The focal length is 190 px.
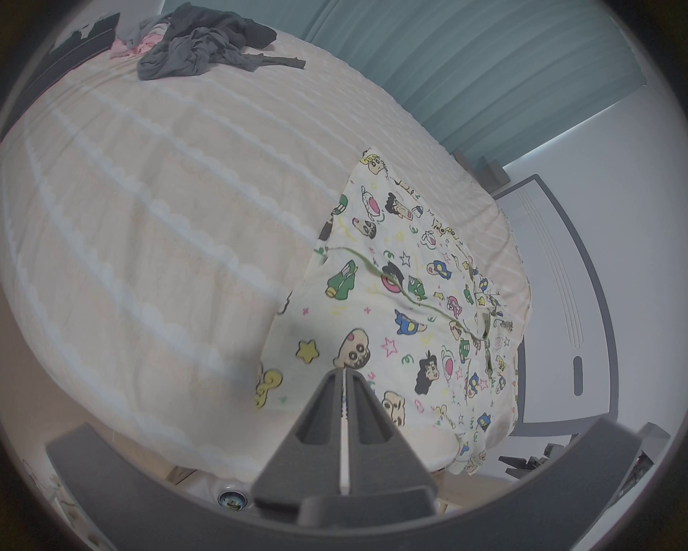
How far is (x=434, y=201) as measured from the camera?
460mm

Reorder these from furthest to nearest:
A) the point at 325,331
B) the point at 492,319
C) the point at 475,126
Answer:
the point at 475,126 > the point at 492,319 > the point at 325,331

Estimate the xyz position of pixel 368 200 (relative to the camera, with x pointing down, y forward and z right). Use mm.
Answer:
(-119, 279, 39)

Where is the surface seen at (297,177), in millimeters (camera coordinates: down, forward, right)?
(-128, 220, -59)

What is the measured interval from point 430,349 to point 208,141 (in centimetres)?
40.9

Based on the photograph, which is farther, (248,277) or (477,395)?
(477,395)

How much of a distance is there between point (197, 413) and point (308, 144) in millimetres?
351

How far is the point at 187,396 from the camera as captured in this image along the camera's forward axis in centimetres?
9.8

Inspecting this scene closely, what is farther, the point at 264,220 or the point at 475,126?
the point at 475,126

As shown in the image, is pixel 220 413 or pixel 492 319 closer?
pixel 220 413

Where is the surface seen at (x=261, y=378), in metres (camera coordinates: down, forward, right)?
(0.082, 0.131, -0.066)

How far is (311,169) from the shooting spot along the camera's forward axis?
238 millimetres

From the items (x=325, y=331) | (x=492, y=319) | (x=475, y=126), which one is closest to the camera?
(x=325, y=331)

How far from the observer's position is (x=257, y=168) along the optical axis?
0.192m

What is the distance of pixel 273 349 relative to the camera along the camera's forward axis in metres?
0.144

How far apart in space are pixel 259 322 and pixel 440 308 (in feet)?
0.858

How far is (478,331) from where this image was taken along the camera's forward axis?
354mm

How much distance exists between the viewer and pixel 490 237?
589 millimetres

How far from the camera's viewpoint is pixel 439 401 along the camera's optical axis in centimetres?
23.1

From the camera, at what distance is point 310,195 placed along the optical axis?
8.73 inches

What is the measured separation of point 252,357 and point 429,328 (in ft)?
0.785

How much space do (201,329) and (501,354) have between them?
0.670 meters

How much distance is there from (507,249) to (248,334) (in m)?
0.817
